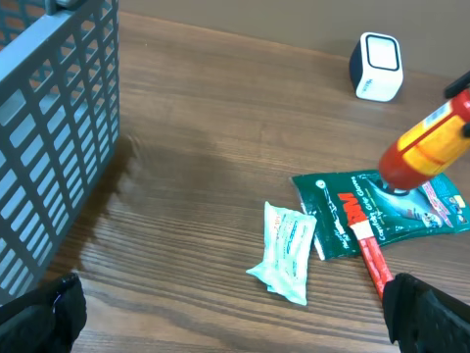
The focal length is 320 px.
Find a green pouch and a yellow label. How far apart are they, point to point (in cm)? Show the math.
Green pouch: pixel (424, 211), depth: about 50.4 cm
Yellow label: pixel (444, 145), depth: about 32.5 cm
Gap across the image: about 12.1 cm
Depth gap = 50.4 - 32.5 = 17.9 cm
Total distance = sqrt(gap across the image^2 + depth gap^2) = sqrt(12.1^2 + 17.9^2) = 21.6 cm
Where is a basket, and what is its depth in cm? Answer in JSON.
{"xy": [21, 54], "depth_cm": 18.8}
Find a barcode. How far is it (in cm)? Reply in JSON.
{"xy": [441, 113], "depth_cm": 32.3}
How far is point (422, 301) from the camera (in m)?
0.081
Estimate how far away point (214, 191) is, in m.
0.476
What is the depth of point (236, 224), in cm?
45.1
